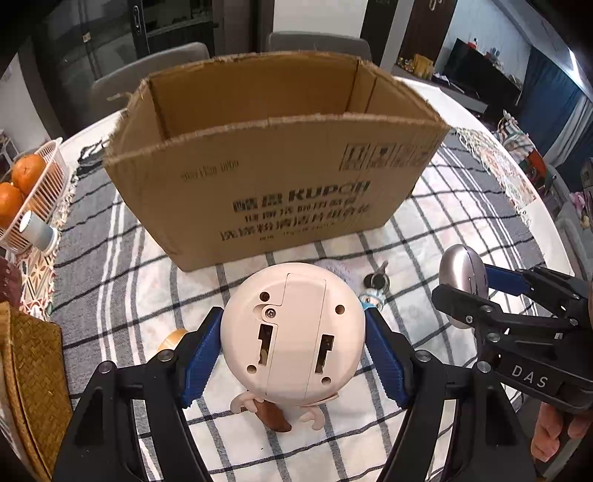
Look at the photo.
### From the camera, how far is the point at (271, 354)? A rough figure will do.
I'd estimate 9 centimetres.

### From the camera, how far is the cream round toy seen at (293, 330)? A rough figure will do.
I'd estimate 9 centimetres.

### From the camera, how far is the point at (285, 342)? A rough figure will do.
I'd estimate 9 centimetres.

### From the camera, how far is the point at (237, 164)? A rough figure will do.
I'd estimate 11 centimetres.

